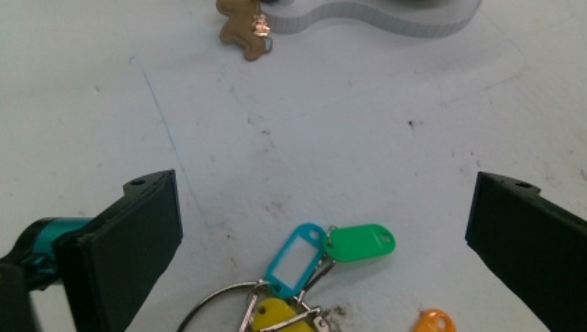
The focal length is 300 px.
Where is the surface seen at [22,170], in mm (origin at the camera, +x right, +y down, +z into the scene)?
(-161, 3, 177)

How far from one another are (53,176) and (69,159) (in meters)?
0.01

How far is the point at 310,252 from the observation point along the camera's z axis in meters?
0.18

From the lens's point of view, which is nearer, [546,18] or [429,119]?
[429,119]

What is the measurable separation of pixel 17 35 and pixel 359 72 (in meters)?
0.26

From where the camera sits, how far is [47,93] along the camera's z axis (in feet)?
0.66

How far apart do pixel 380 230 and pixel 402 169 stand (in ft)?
0.17

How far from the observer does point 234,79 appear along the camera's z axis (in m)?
0.23

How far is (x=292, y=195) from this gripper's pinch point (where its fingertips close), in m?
0.08

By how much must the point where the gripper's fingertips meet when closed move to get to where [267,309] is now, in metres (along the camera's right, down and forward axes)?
(-0.023, 0.067, 0.042)

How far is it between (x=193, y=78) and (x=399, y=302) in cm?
20.6

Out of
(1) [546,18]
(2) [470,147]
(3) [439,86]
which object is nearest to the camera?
(2) [470,147]

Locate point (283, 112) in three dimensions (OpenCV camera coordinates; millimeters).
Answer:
(-8, -39, 223)

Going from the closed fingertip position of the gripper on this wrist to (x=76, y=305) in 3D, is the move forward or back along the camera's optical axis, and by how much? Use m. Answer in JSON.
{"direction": "back", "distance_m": 0.058}

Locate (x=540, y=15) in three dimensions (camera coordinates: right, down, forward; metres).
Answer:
(0.272, -0.165, 0.328)

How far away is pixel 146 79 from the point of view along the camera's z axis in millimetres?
218

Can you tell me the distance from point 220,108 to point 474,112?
20.7 centimetres

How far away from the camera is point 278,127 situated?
0.22 m

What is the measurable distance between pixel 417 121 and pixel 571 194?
0.420ft

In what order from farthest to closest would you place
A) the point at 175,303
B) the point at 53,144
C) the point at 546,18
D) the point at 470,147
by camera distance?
the point at 546,18, the point at 470,147, the point at 53,144, the point at 175,303

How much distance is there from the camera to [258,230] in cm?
18.2

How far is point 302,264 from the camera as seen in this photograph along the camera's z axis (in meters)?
0.17

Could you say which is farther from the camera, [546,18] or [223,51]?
[546,18]

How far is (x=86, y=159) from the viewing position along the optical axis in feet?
0.61

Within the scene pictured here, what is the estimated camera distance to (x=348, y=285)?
0.574ft

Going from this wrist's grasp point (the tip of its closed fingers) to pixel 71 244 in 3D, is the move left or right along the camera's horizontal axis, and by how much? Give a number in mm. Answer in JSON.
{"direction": "left", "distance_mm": 50}

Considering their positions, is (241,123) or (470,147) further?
(470,147)
